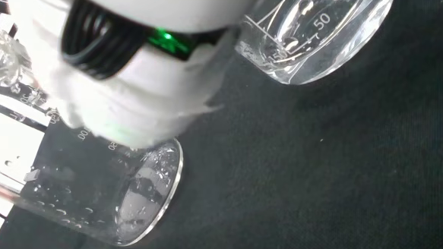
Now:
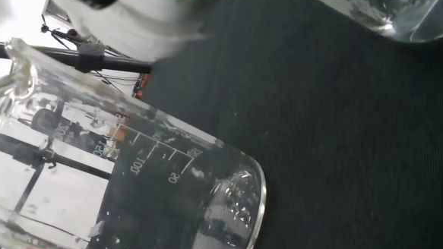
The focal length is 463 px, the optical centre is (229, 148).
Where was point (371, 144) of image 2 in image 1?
[255, 144]
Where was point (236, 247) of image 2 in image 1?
[156, 203]
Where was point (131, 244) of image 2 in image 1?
[77, 195]
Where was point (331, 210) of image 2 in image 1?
[224, 185]
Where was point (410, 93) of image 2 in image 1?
[282, 114]
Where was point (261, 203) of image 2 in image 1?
[177, 173]
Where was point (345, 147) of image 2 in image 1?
[239, 142]
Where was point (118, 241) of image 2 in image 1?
[68, 191]
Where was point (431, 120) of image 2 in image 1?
[289, 135]
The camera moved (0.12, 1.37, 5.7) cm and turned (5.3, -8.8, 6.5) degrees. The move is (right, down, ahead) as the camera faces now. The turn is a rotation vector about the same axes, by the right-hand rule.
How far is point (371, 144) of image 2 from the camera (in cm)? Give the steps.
In image 1: (255, 144)
Lens distortion: small
Corrected for the turn = (255, 144) rotated by (-5.3, 8.8, -6.5) degrees = (329, 180)
Disparity in x = 329 - 371 = -42 px
Pixels from centre = 329 - 229 = 100 px
Depth = (focal length * move right - pixels from centre * move ahead) / disparity = (463 * 0.12 - 100 * 5.7) / (-42) = (55.56 - 570) / (-42) = -514.44 / (-42) = 12.2 cm
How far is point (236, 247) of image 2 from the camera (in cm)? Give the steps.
In image 1: (156, 203)
Lens distortion: small
Corrected for the turn = (156, 203) rotated by (-5.3, 8.8, -6.5) degrees = (236, 250)
Disparity in y = 250 - 247 = 3 px, too small to triangulate
Depth by eye ≈ 15.8 cm
